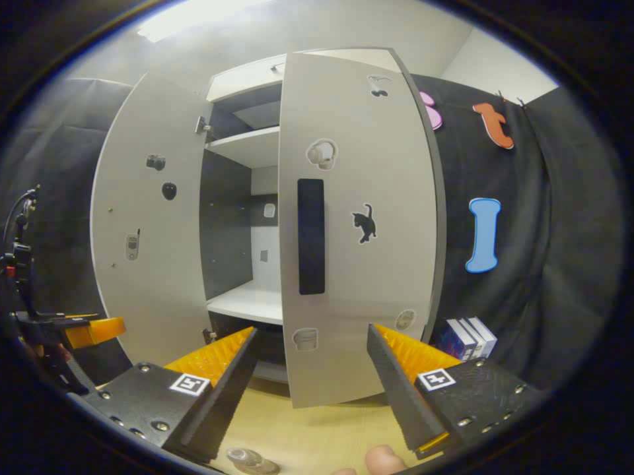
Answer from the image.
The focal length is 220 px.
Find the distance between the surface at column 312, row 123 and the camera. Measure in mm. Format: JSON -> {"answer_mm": 268}
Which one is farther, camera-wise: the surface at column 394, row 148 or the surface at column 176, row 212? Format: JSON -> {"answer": "surface at column 176, row 212"}
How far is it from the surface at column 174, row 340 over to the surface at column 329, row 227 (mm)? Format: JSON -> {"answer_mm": 429}
